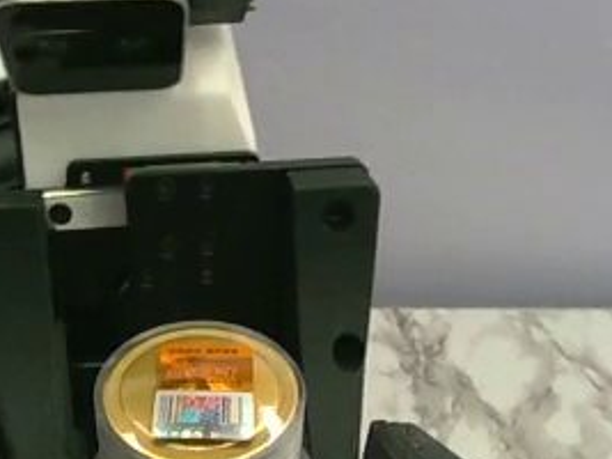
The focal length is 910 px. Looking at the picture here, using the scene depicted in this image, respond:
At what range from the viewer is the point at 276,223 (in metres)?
0.229

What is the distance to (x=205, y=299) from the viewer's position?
23.2 centimetres

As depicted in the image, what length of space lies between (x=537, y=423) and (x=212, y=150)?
0.600 m

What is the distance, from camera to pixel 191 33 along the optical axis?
22.9 centimetres

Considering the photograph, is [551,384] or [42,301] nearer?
[42,301]

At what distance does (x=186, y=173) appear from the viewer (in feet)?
0.725

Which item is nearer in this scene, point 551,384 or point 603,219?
point 551,384

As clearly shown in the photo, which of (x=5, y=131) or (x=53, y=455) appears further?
(x=5, y=131)

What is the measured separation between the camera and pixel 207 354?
174 millimetres

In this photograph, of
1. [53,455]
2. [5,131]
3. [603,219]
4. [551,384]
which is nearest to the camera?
[53,455]

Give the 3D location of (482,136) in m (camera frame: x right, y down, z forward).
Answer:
(0.155, -0.080, 0.834)

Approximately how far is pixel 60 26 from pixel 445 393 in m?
0.629

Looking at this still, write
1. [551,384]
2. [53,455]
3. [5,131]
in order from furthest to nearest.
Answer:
[551,384] → [5,131] → [53,455]

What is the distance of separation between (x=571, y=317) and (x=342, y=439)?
0.743m

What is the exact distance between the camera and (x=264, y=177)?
225 mm

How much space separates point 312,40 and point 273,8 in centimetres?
4.3

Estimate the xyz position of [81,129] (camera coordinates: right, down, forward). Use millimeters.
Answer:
(-57, -25, 227)

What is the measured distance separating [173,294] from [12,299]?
43 mm

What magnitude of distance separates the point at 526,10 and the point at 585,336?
312mm

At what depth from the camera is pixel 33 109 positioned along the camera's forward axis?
22.3cm

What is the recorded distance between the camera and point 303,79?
757 millimetres

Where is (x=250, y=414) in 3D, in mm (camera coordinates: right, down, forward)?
(-10, 33, 161)

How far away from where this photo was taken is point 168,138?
23.2 cm
